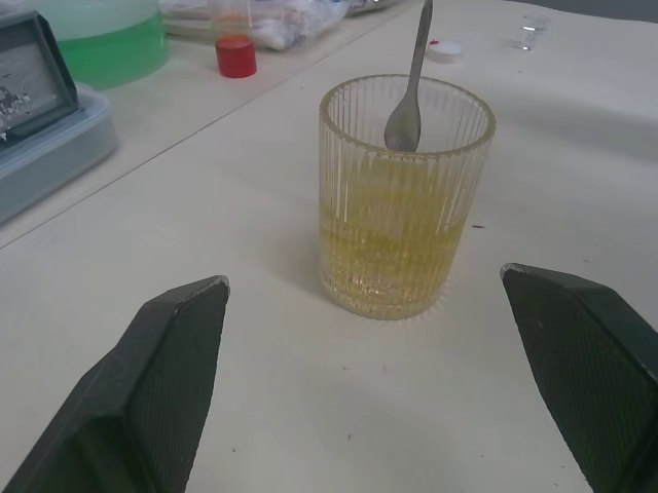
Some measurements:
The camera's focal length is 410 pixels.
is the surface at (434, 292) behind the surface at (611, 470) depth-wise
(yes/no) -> Yes
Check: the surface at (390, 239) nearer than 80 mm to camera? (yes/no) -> No
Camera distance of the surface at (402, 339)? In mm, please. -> 186
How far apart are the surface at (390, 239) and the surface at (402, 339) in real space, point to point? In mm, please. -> 51
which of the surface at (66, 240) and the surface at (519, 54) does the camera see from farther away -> surface at (519, 54)
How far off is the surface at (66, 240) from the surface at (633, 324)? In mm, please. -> 265
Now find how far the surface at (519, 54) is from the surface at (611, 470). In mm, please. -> 481
